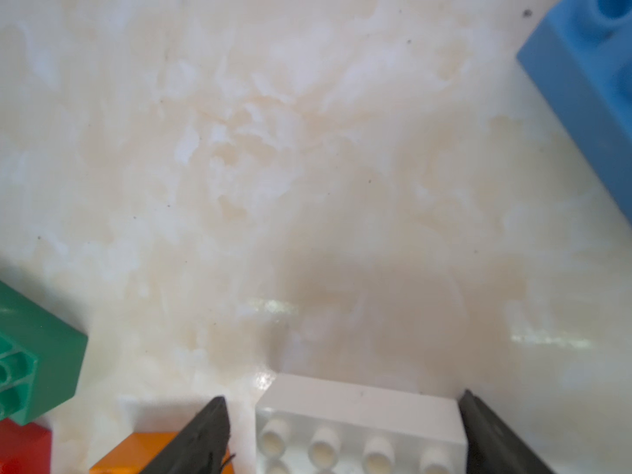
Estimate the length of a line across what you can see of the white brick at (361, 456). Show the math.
True span ≈ 6.0 cm
Edges: (256, 441), (464, 471)
Span in pixels = √((464 - 256)² + (471 - 441)²) = 210 px
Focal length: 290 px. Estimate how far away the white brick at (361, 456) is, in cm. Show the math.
Depth = focal length × true span / span in pixels = 290 × 6.0 / 210 = 8.3 cm
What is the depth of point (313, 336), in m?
0.107
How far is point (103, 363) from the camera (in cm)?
13.0
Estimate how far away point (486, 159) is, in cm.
8.8
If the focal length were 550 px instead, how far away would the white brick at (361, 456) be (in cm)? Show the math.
Depth = focal length × true span / span in pixels = 550 × 6.0 / 210 = 15.7 cm
